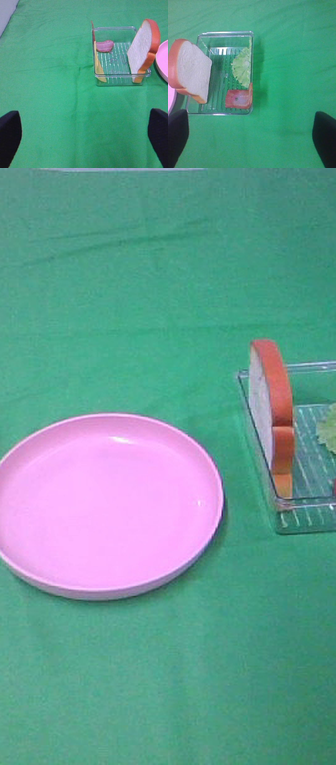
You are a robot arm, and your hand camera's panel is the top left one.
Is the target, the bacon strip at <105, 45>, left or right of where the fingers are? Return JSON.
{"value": "right"}
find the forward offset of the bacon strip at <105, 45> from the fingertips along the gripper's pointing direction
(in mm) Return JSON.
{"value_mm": 431}
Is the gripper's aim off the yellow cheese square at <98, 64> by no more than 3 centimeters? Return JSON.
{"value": false}
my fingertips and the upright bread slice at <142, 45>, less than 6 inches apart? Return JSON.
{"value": false}
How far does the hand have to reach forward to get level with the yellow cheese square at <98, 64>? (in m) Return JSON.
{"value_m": 0.302}
